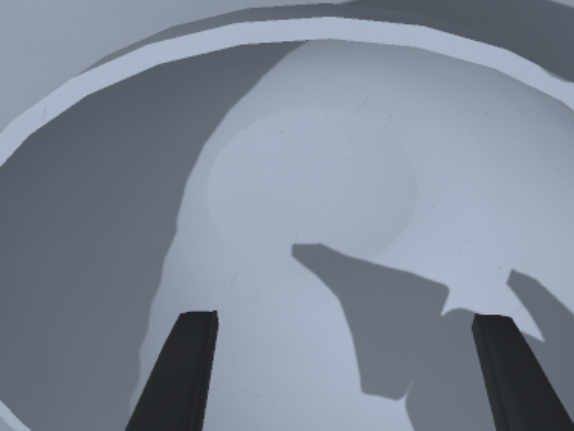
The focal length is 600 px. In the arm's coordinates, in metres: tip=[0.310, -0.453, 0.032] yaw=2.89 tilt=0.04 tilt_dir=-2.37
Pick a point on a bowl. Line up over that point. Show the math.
Bowl: pixel (310, 254)
Spot straight below the gripper: (337, 213)
Gap right in the image ≈ -0.007 m
Gap up in the image ≈ -0.014 m
Image right, in the arm's axes = (cos(yaw), sin(yaw)) = (cos(2.89), sin(2.89)) = (-0.969, 0.249)
Image up, in the arm's axes = (-sin(yaw), cos(yaw)) = (-0.249, -0.969)
Move = gap right × image right + gap up × image up = -0.007 × (-0.969, 0.249) + (-0.014) × (-0.249, -0.969) = (0.010, 0.012) m
New position = tip + move = (0.310, -0.453) + (0.010, 0.012) = (0.320, -0.441) m
Distance to move = √(0.010² + 0.012²) = 0.016 m
Already lined up (within 0.02 m)? 0.016 < 0.02, so yes
